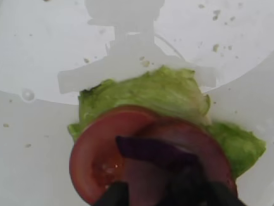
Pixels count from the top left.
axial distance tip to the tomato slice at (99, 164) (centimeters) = 4.0
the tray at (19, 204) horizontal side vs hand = left
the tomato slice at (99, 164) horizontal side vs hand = left
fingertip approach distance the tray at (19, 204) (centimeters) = 6.5
